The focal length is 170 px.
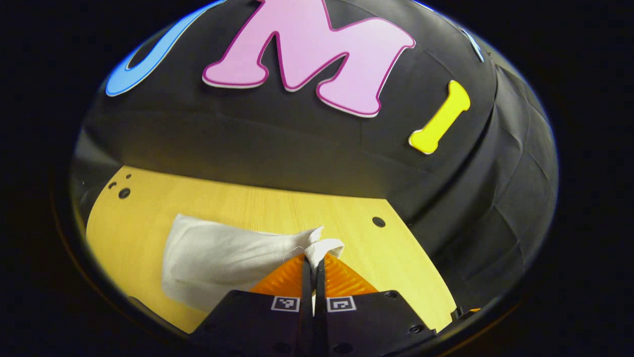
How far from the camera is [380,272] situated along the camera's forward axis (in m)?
0.351

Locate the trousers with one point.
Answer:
[229, 260]

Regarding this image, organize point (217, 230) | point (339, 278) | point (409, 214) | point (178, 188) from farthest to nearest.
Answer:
point (409, 214) → point (178, 188) → point (217, 230) → point (339, 278)

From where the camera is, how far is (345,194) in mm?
558

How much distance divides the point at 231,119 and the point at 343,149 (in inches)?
10.49

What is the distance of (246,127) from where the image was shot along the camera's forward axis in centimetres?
29.1

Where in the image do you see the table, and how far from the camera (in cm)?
[234, 204], 40.0 cm

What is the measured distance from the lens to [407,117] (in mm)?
339

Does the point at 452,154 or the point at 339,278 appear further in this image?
the point at 452,154

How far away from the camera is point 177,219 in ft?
0.843

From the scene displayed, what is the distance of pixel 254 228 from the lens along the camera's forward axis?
356 mm

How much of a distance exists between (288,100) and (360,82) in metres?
0.146

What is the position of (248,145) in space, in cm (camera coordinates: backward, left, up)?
(-32.9, 14.9, 8.4)

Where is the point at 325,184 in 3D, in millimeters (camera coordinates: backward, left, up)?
(-492, -26, -20)

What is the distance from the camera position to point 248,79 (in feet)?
0.692

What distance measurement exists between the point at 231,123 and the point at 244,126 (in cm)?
2.9

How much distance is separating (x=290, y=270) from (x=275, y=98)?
0.294 m

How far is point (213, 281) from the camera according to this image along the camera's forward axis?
186 millimetres

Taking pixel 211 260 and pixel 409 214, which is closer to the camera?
pixel 211 260
